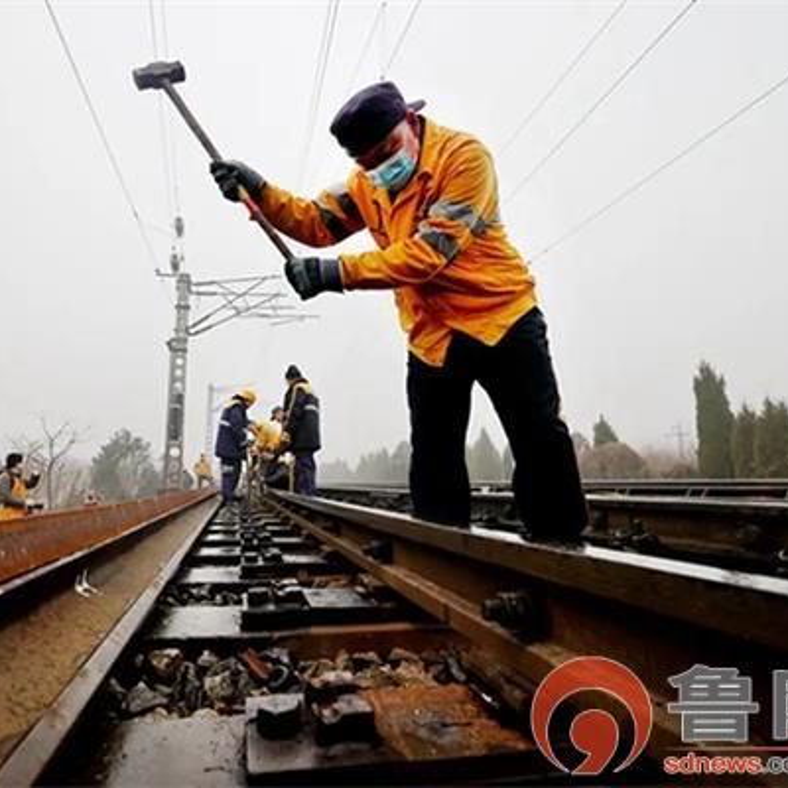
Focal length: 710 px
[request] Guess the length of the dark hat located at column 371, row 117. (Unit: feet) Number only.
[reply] 1.0
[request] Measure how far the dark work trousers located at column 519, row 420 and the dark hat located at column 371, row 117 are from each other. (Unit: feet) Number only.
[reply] 3.6
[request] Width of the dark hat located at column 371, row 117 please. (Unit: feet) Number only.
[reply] 0.6
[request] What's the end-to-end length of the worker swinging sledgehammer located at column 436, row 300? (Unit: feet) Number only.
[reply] 5.1
